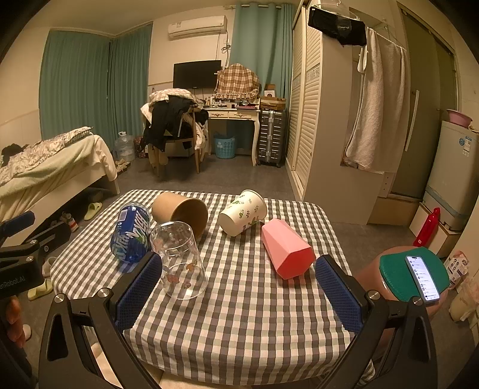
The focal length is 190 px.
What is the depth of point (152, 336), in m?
0.166
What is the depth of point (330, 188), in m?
1.128
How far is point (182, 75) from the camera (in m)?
2.146
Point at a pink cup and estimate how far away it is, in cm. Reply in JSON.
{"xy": [286, 253], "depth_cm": 24.0}
